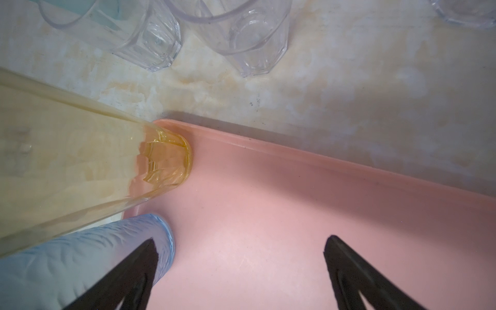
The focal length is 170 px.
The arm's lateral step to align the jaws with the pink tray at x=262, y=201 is 0.9 in to the right.
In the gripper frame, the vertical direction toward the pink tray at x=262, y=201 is down.
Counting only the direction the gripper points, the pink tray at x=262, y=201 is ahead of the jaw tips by 2.5 in.
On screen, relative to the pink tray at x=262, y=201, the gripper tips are lower.
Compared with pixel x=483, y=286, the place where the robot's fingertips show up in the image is higher.
